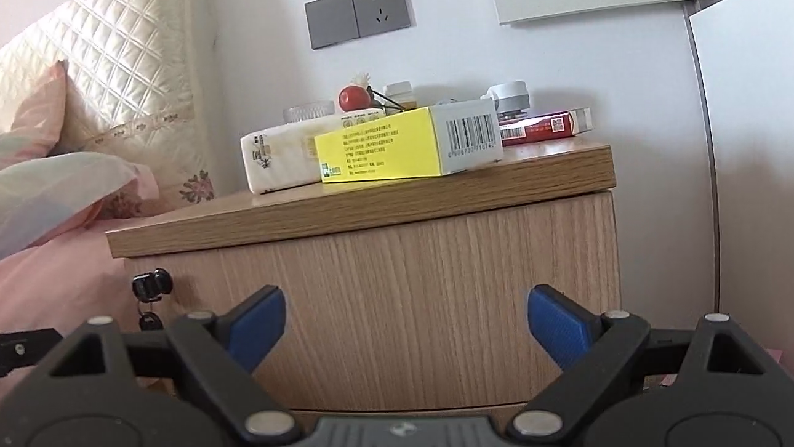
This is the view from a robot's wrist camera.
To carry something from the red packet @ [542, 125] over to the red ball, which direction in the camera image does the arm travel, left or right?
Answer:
left
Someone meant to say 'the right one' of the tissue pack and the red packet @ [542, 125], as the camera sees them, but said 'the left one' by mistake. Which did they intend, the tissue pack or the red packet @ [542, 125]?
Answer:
the red packet
